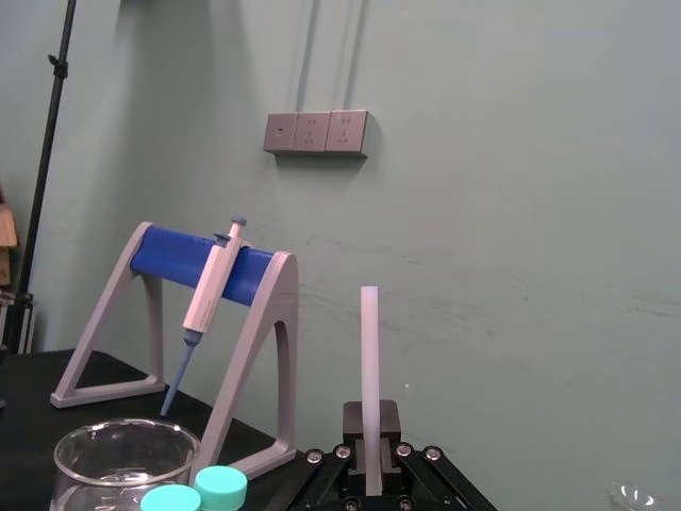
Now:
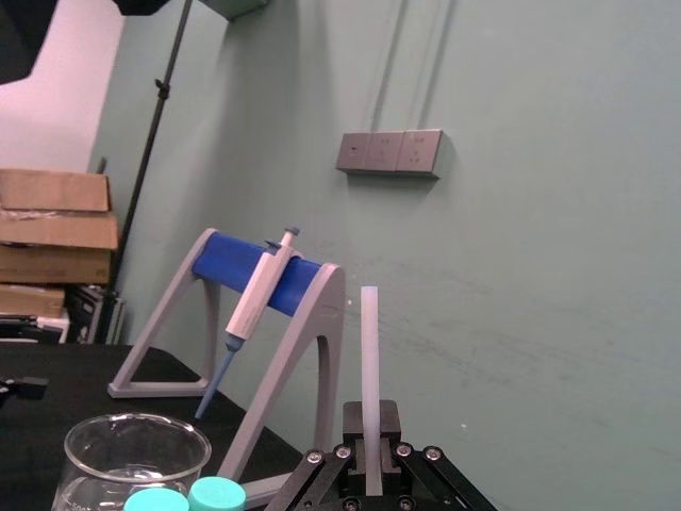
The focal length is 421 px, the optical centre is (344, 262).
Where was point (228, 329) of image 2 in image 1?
[185, 324]
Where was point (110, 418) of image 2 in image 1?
[89, 429]
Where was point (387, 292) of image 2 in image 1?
[326, 269]
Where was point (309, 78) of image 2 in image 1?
[224, 55]
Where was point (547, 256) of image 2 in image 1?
[470, 226]
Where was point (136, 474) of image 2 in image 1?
[126, 477]
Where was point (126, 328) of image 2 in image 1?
[38, 333]
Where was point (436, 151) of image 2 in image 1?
[363, 131]
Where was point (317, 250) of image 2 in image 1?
[251, 234]
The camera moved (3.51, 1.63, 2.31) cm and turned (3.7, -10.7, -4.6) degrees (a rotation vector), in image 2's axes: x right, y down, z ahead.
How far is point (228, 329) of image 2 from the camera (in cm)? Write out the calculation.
In image 1: (185, 324)
Lens distortion: small
Corrected for the turn = (185, 324) rotated by (-3.7, 10.7, 4.6) degrees = (263, 339)
Shift in x = 263 - 228 = 35 px
Pixels from centre = 263 - 344 = -81 px
Depth = (focal length * move right - pixels from centre * move ahead) / shift = (421 * 3.51 - (-81) * 2.31) / 35 = (1477.71 - (-187.11)) / 35 = 1664.82 / 35 = 47.6 cm
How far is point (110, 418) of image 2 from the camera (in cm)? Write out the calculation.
In image 1: (89, 429)
Lens distortion: small
Corrected for the turn = (89, 429) rotated by (-3.7, 10.7, 4.6) degrees = (169, 428)
Shift in x = 169 - 110 = 59 px
Pixels from centre = 169 - 344 = -175 px
Depth = (focal length * move right - pixels from centre * move ahead) / shift = (421 * 3.51 - (-175) * 2.31) / 59 = (1477.71 - (-404.25)) / 59 = 1881.96 / 59 = 31.9 cm
